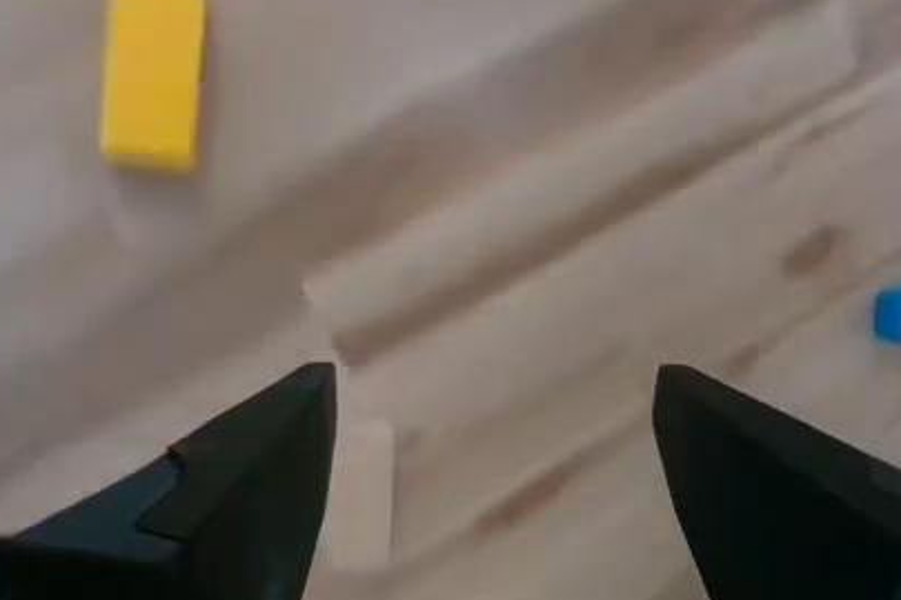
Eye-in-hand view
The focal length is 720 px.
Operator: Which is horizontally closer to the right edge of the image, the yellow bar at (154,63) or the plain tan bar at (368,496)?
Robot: the plain tan bar
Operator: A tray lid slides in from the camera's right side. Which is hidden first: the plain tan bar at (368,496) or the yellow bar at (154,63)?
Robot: the plain tan bar
